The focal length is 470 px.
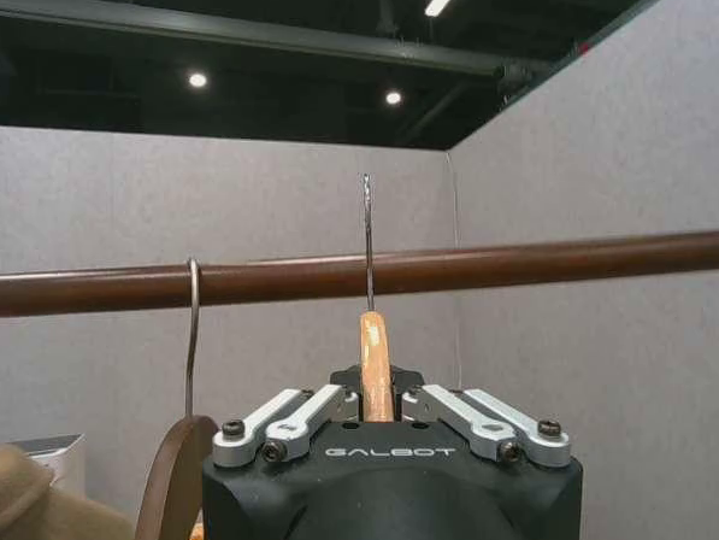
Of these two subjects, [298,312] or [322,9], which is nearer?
[298,312]

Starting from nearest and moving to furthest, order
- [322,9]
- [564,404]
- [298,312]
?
[564,404], [298,312], [322,9]

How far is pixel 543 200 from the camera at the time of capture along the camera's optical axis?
68.62 inches

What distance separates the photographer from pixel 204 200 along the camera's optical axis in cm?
197.5

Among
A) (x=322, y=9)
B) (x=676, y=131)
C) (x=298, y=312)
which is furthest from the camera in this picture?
(x=322, y=9)

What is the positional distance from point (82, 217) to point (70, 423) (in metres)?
0.784

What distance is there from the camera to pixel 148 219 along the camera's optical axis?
189.2 centimetres

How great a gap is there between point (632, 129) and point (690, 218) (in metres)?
0.323

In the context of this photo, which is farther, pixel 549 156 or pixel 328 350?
pixel 328 350

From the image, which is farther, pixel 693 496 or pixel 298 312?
pixel 298 312

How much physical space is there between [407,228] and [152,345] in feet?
4.079

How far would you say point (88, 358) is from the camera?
5.786 ft

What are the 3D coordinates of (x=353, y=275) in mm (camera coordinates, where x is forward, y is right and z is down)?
(251, -3, 3)

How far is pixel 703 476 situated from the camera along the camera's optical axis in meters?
1.225

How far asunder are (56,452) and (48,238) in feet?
2.701

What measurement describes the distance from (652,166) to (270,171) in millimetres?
1443

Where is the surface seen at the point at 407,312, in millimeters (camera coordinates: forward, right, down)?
(2225, 226, 202)

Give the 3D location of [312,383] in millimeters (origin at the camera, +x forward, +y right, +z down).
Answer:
(2031, -203, 493)

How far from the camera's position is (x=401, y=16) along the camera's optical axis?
3.799 m

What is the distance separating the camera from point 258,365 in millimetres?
1968

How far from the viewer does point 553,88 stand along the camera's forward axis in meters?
1.651

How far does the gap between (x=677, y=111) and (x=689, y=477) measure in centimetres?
97.5

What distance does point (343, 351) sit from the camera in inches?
82.64
